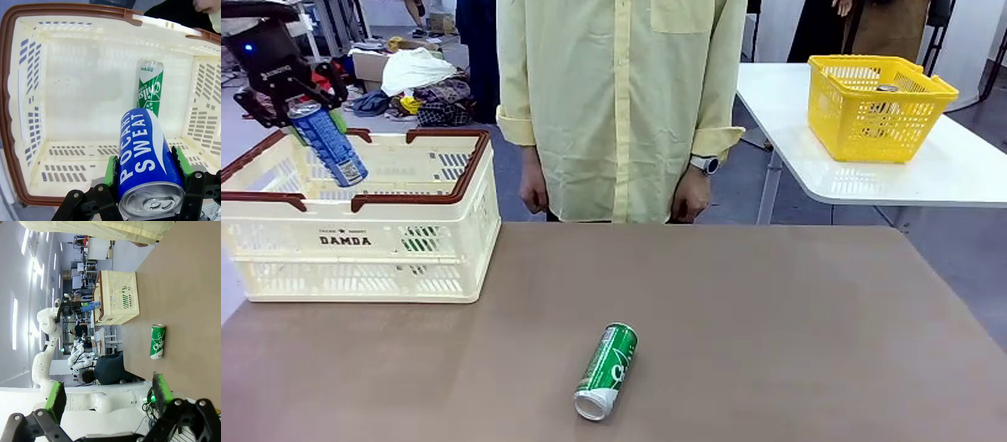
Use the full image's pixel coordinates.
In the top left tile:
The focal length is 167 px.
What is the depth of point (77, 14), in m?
0.143
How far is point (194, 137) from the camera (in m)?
0.416
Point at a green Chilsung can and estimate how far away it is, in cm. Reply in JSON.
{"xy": [150, 87], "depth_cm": 34.8}
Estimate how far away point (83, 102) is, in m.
0.364
